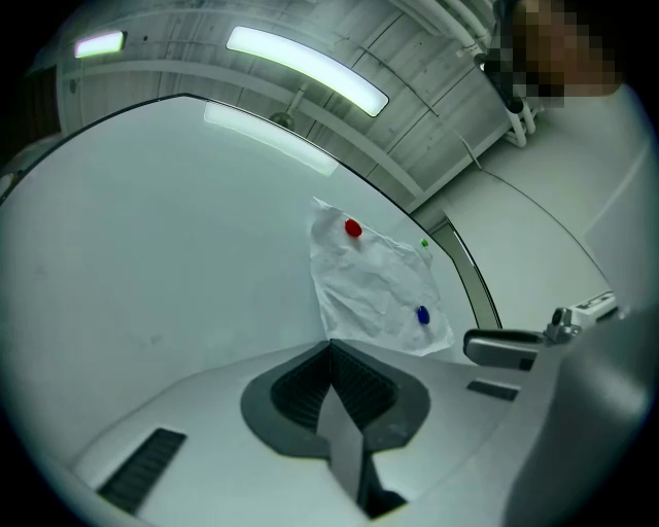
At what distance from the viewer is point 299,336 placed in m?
0.108

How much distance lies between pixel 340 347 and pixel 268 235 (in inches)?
4.44

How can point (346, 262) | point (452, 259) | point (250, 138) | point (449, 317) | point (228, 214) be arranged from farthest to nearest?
point (452, 259) → point (449, 317) → point (250, 138) → point (346, 262) → point (228, 214)

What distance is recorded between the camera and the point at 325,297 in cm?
13.8

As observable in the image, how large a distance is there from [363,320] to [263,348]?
0.317 feet

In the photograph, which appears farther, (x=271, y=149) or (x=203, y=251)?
(x=271, y=149)

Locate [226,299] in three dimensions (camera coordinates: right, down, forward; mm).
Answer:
(-70, 24, 93)

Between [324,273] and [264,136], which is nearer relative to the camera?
[324,273]

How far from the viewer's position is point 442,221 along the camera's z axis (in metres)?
1.647

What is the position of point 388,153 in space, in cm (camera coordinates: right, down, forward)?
(60.2, -111.8, 133.3)

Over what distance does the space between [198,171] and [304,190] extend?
0.452ft

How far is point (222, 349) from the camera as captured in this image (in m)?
0.076

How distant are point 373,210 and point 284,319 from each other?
0.295 metres

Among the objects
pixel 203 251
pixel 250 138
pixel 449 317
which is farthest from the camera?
pixel 449 317

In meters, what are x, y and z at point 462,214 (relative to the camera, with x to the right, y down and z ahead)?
(1.346, -0.495, 1.248)

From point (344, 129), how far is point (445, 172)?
1265 mm

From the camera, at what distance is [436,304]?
0.863 feet

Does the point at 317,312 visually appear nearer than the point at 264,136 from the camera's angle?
Yes

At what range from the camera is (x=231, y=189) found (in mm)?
139

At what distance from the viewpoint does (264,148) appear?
0.216 meters

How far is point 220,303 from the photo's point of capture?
0.089m

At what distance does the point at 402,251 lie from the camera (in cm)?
28.5

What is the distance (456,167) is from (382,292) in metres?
1.959
